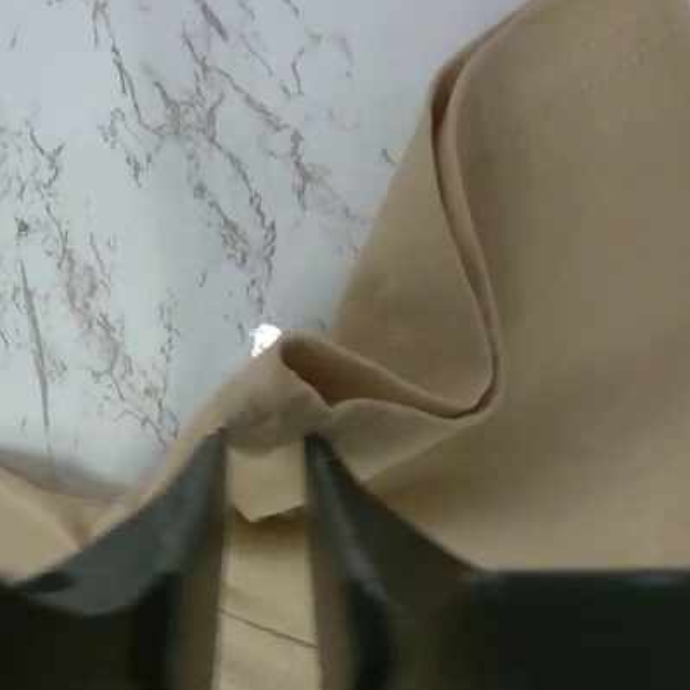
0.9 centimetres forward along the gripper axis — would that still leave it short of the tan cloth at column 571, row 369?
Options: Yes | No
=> Yes
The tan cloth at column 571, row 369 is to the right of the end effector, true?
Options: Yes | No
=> Yes
